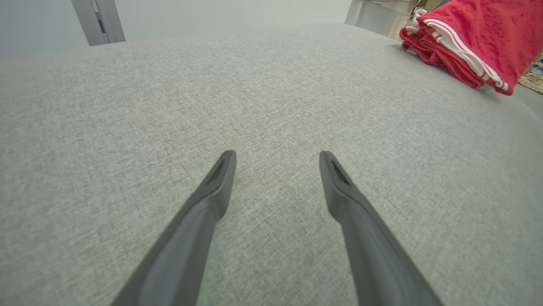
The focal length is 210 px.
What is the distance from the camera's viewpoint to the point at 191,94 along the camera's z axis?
6.72 inches

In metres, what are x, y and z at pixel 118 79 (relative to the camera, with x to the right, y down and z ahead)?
(-0.133, -0.057, 0.173)

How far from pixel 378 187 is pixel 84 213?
164mm

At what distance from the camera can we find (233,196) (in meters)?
0.112

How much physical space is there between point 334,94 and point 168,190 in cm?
17.4

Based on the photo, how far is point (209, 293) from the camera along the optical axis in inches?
3.22

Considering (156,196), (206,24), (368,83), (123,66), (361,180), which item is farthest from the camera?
(206,24)

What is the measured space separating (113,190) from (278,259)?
9.0 centimetres

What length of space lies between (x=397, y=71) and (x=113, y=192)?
0.357 metres

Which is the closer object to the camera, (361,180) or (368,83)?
(361,180)

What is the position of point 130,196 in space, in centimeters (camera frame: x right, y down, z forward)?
(-7.2, 2.6, 10.2)

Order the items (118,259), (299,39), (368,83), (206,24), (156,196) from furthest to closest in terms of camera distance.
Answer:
(206,24) > (299,39) > (368,83) > (156,196) > (118,259)

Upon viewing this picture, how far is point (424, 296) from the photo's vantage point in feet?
0.160

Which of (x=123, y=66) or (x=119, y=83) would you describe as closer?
(x=119, y=83)

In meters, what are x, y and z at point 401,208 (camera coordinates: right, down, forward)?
(0.081, 0.040, 0.129)

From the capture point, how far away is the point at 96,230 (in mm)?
89

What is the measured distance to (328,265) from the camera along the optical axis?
98 mm

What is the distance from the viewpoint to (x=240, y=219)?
10.4 centimetres

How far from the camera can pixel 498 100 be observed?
310 millimetres

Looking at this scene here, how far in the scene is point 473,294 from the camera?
0.102 m

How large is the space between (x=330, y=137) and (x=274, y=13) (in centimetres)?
73.6

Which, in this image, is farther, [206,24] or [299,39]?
[206,24]
